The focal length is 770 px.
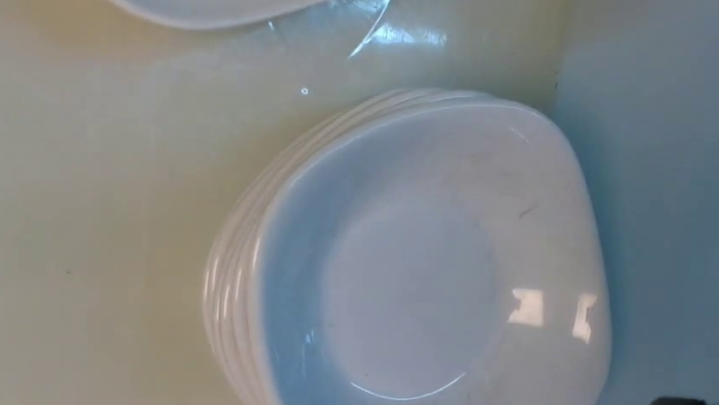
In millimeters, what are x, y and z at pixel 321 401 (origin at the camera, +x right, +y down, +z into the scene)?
(-12, 64, 247)

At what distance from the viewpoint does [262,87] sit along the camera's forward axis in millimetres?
264

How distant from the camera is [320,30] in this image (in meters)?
0.270

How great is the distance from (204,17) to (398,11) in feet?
0.283

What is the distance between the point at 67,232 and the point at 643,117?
0.681ft

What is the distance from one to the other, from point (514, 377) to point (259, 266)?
0.107 m

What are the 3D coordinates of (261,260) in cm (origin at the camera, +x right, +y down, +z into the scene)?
(-2.9, 1.7, 23.0)

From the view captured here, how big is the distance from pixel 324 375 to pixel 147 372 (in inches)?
2.29

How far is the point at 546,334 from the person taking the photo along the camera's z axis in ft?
0.909

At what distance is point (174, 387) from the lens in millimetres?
262

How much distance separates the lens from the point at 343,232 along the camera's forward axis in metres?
0.264

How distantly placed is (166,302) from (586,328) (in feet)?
0.485

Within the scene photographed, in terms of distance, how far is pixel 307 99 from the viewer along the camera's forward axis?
0.270 meters

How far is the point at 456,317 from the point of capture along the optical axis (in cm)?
28.0

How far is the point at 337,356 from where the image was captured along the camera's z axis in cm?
26.3

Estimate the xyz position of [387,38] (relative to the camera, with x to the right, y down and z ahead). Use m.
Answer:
(0.010, -0.059, 0.281)

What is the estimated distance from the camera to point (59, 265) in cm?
24.6

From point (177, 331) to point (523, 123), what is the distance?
13.3 centimetres
